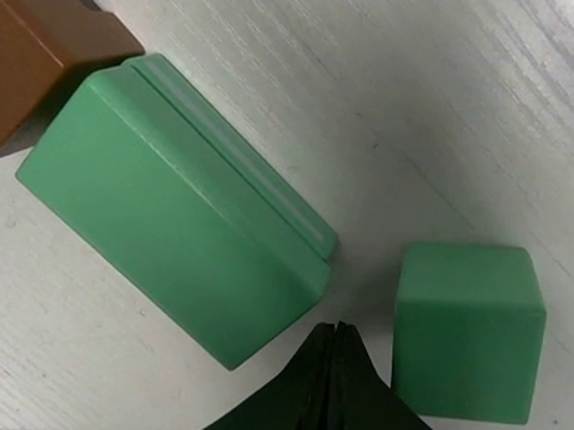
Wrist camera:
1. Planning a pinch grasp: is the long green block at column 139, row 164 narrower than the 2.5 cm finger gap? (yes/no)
no
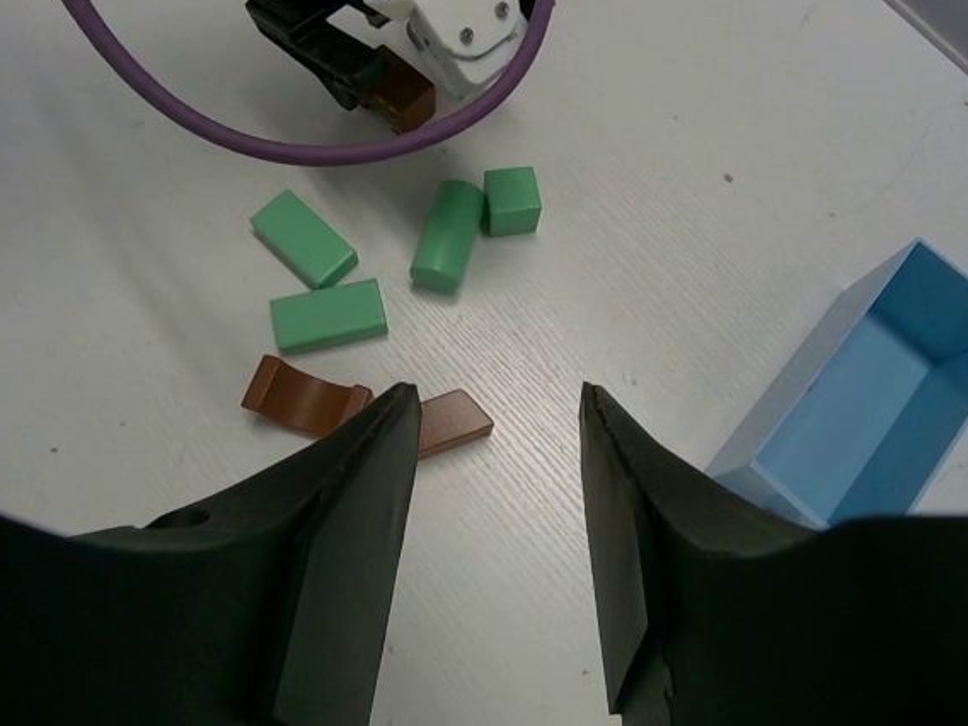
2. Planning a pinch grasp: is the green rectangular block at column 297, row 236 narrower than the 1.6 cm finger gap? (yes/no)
no
